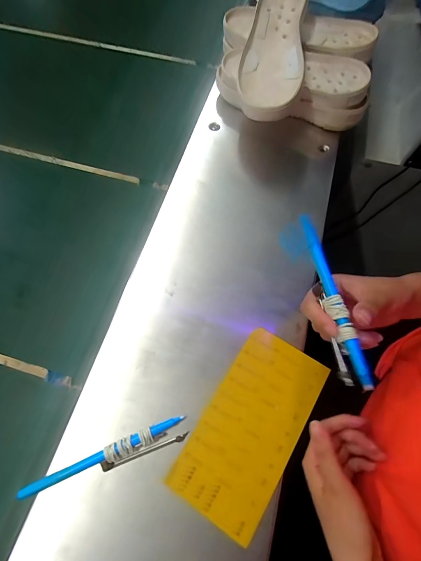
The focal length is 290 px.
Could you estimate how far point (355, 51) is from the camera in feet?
1.413

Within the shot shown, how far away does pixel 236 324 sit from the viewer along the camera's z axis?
362 millimetres

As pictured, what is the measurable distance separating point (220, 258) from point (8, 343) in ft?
1.006

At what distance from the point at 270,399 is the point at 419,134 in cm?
56.2

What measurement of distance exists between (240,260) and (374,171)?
13.20 inches

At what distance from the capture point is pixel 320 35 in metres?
0.462

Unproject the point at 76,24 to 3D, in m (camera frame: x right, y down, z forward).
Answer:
(-0.432, -0.827, 0.935)

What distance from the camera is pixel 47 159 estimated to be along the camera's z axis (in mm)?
486

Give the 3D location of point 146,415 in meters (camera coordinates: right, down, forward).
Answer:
(-0.071, 0.149, 0.323)

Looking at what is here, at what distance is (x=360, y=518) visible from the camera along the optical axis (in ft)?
0.814

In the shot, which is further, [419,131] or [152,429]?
[419,131]

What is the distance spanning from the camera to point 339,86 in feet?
1.414

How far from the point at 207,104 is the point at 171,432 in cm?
54.9

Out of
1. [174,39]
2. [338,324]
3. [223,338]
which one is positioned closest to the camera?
[338,324]

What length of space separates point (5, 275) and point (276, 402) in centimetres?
39.9

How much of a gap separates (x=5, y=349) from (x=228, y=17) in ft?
2.051

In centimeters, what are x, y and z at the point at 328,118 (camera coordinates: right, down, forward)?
(18.3, -25.1, 45.0)

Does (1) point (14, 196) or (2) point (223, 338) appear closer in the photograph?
(2) point (223, 338)

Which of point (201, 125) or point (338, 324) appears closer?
point (338, 324)

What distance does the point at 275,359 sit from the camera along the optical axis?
0.343 m

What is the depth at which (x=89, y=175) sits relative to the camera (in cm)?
47.3

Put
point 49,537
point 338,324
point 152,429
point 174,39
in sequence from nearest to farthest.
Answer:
1. point 338,324
2. point 152,429
3. point 49,537
4. point 174,39

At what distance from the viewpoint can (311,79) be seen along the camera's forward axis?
44.7cm
